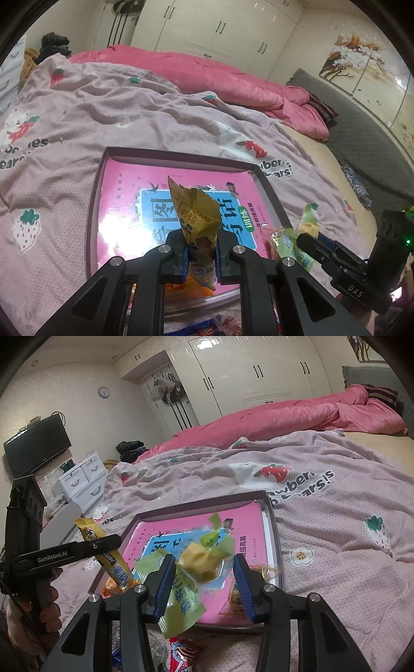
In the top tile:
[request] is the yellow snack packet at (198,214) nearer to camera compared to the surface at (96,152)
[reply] Yes
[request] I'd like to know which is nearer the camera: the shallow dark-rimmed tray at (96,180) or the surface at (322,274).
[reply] The shallow dark-rimmed tray at (96,180)
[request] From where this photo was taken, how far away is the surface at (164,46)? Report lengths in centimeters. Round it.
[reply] 170 centimeters
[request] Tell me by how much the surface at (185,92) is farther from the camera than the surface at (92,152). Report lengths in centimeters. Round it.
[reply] 32 centimeters
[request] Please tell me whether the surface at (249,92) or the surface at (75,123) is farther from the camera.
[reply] The surface at (249,92)
